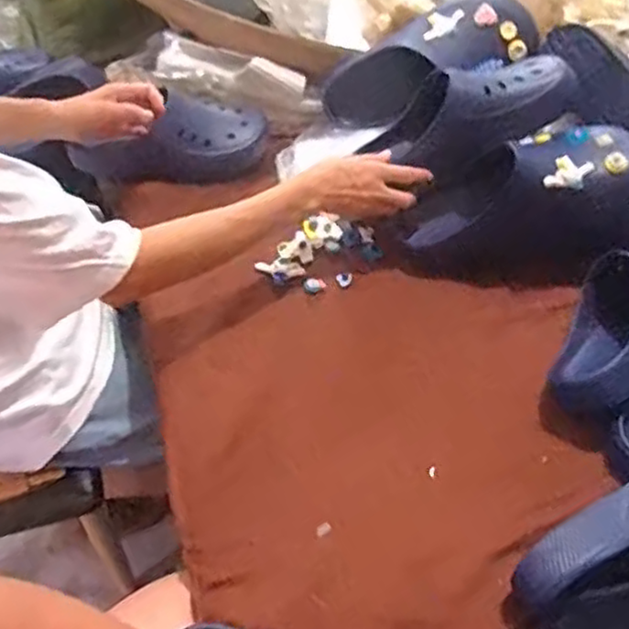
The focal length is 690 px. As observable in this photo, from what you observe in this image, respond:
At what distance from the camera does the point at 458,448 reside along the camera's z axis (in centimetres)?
70.8

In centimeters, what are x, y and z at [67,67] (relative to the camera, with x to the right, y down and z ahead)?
(-40.2, -40.4, 115.0)

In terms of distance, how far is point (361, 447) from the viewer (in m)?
0.71

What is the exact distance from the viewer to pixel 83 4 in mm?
1677

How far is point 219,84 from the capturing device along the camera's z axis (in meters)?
0.98

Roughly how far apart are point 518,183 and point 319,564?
47.5 centimetres

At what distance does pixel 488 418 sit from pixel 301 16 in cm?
67.4

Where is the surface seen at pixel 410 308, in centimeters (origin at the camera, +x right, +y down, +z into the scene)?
(11.5, -0.8, 81.4)

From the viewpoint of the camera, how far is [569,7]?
39.35 inches

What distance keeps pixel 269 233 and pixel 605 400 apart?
400mm

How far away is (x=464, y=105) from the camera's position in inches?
31.35

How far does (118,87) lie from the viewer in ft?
2.88

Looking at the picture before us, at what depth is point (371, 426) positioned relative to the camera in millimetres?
725

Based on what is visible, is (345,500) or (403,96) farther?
(403,96)

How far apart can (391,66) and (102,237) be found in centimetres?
47.2

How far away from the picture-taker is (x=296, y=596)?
62.9cm

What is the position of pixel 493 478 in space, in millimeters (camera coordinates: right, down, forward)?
(182, 166, 685)

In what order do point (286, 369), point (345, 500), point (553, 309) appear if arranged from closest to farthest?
point (345, 500) → point (286, 369) → point (553, 309)

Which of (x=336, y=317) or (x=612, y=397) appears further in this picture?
(x=336, y=317)

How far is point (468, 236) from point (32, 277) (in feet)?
1.58

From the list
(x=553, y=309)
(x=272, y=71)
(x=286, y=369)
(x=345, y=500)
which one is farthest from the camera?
(x=272, y=71)

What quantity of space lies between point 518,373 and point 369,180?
0.28 m
